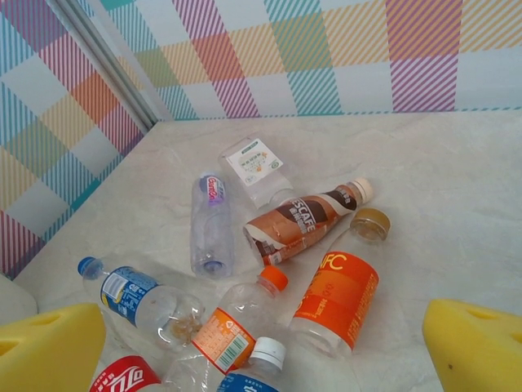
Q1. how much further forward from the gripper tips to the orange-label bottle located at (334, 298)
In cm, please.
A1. 14.4 cm

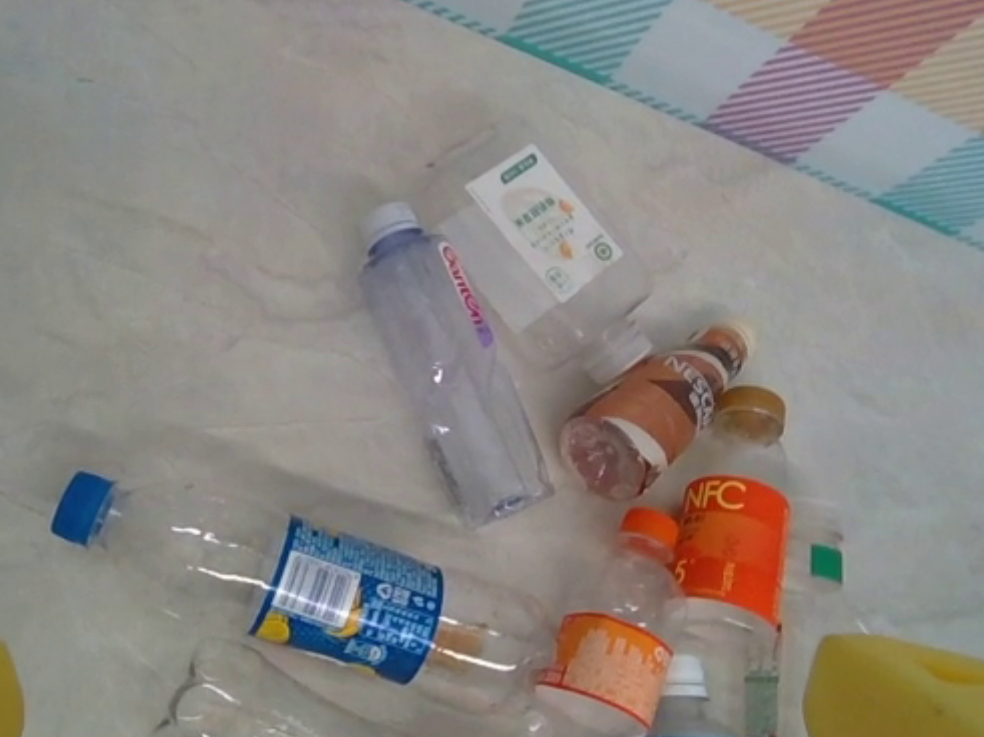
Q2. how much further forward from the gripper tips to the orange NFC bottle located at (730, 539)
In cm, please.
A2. 27.2 cm

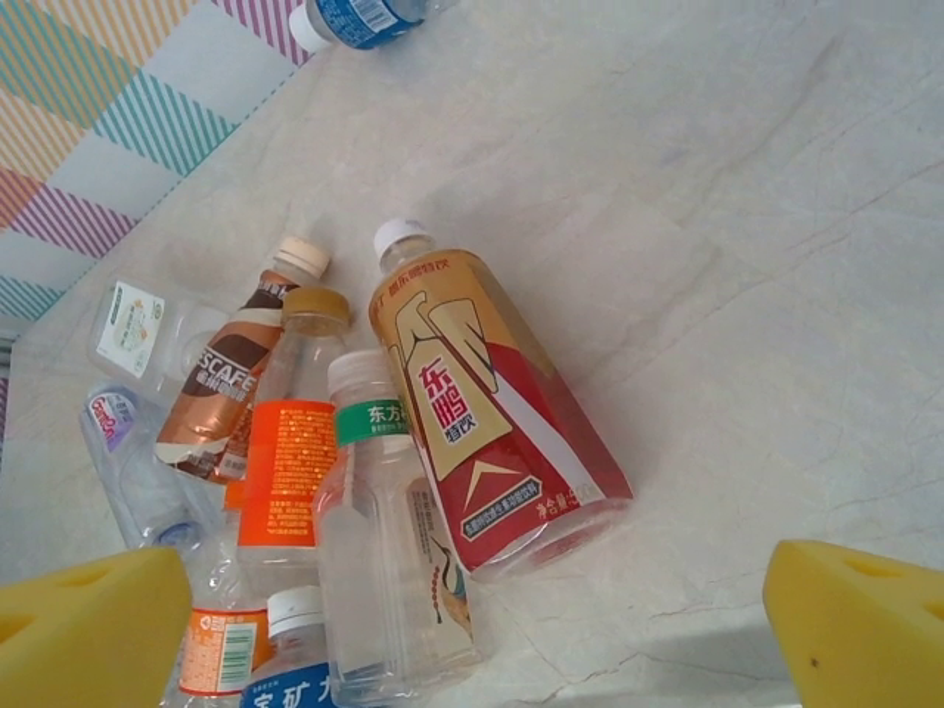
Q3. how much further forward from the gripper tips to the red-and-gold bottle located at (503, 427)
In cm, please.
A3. 11.6 cm

